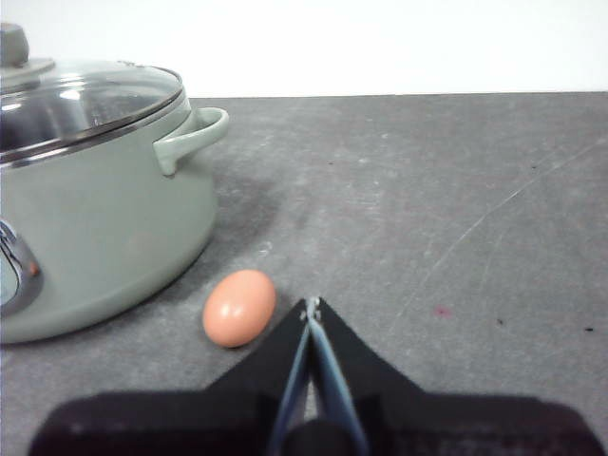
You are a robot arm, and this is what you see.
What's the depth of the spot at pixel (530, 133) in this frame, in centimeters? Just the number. 54.7
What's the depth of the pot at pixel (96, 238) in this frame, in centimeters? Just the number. 26.7
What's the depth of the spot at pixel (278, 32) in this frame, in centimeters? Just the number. 74.8
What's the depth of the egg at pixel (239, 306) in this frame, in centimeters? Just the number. 27.6
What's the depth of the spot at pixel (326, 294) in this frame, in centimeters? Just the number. 32.5
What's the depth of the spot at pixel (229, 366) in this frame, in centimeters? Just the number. 27.7
